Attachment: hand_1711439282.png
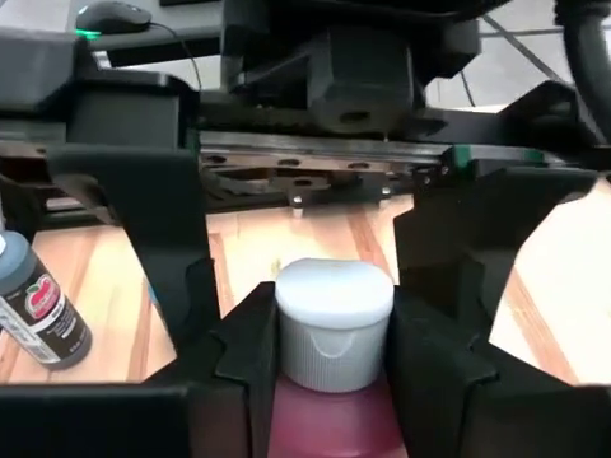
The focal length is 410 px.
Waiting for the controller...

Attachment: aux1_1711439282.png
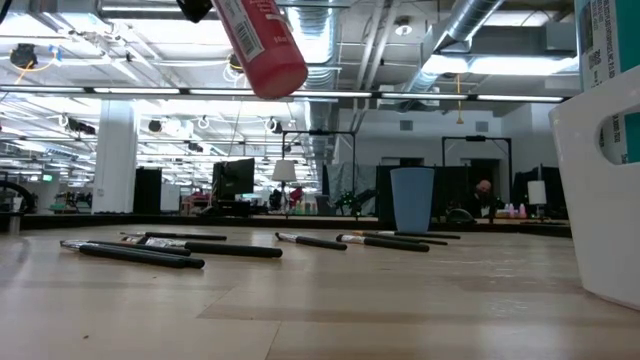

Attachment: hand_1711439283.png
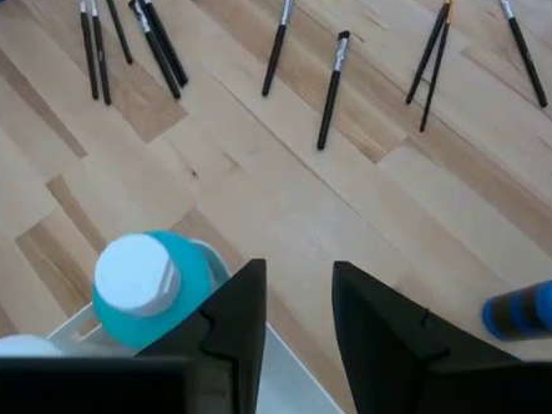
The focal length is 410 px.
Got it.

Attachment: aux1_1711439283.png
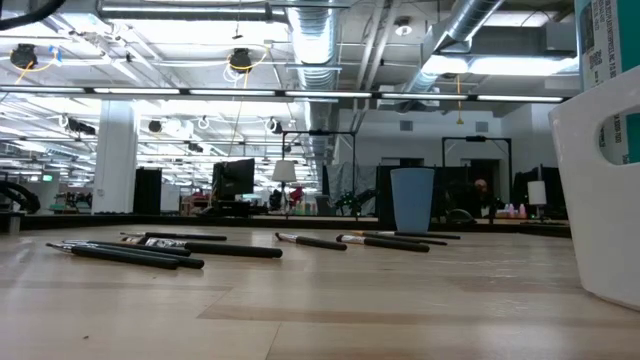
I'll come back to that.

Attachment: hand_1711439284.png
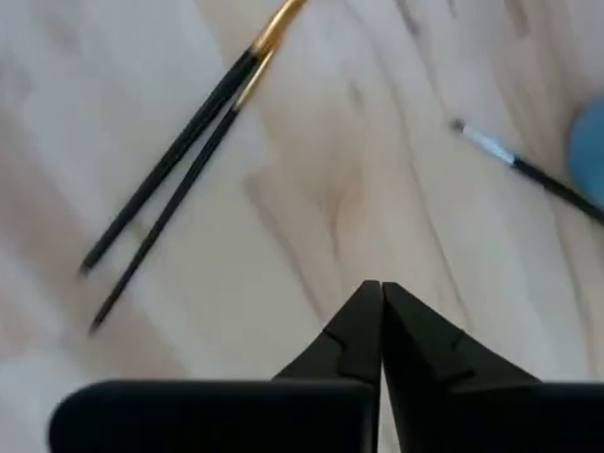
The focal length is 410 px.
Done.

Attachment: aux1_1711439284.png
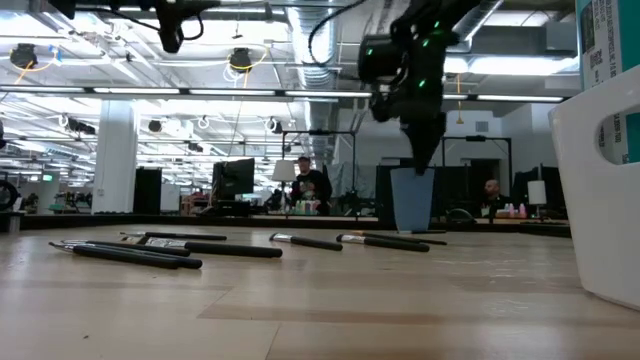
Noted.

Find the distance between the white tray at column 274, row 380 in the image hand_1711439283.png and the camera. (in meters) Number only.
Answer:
0.281
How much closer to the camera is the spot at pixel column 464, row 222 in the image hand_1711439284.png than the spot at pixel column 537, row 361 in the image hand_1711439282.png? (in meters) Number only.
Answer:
0.183
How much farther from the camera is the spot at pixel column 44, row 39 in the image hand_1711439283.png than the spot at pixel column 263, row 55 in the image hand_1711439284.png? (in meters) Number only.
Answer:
0.207
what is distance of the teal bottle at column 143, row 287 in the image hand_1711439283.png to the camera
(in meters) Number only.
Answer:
0.139
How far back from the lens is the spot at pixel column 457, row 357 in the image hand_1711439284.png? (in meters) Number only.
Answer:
0.063
